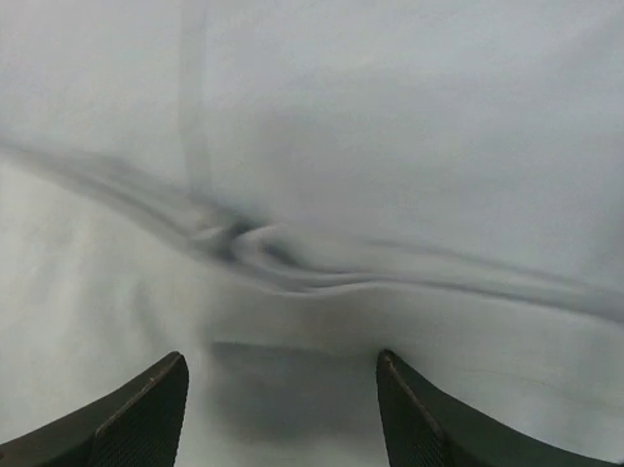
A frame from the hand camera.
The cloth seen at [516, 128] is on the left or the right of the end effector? Right.
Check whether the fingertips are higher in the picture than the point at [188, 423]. Yes.
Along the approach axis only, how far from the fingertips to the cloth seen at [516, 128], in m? 0.044 m.
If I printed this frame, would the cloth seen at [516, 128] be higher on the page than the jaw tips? Yes.
